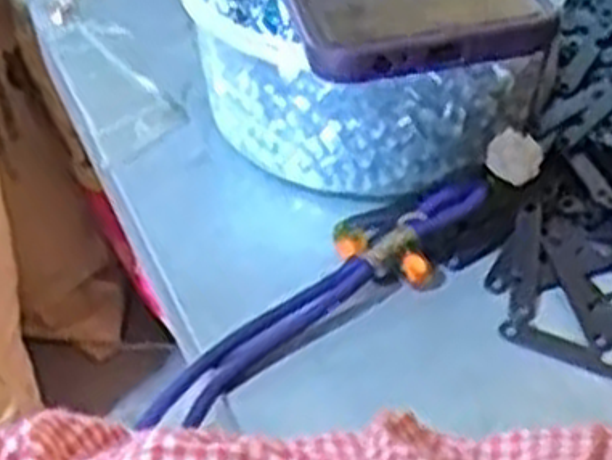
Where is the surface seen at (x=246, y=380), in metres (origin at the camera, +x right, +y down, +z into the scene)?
(-0.019, 0.048, 0.397)

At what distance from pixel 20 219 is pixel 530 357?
4.092 ft

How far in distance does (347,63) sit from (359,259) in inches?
2.93

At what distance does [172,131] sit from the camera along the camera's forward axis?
1.638ft

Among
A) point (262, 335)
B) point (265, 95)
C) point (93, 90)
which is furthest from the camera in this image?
point (93, 90)

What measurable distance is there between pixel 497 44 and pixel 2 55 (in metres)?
1.208

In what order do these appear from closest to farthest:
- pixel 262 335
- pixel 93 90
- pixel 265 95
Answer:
1. pixel 262 335
2. pixel 265 95
3. pixel 93 90

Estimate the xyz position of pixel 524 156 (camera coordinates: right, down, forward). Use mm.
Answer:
(75, -25, 417)

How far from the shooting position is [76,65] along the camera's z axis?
554 mm

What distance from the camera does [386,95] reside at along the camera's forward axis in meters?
0.435

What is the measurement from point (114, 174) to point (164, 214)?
0.131 feet

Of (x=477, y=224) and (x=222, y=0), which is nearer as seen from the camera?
(x=477, y=224)

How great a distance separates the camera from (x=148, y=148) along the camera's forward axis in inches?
19.40

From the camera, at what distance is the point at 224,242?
461 millimetres

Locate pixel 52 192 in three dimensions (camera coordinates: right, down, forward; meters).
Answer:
(-0.321, -0.048, 1.580)

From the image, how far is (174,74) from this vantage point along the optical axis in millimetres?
519

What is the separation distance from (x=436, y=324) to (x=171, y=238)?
0.360 ft

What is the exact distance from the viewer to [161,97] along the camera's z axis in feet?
1.674

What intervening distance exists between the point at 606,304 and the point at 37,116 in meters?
1.253

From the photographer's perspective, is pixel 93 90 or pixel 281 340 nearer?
pixel 281 340

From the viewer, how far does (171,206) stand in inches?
18.35

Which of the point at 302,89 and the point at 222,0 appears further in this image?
the point at 222,0

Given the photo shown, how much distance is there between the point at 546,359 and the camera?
0.392 metres
